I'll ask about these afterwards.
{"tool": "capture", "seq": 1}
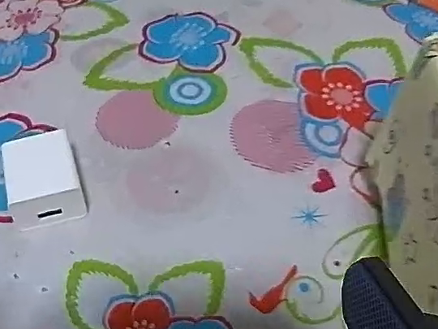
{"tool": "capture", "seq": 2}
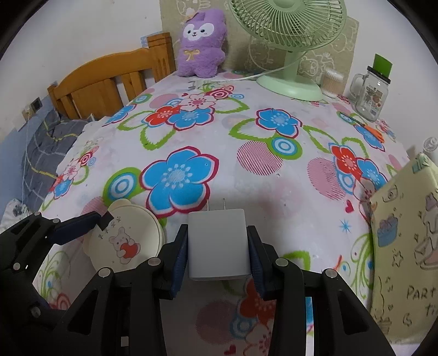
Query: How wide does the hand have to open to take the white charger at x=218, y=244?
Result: 3.7 centimeters
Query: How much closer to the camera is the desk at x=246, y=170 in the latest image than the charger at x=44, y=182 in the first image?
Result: 7.2 centimeters
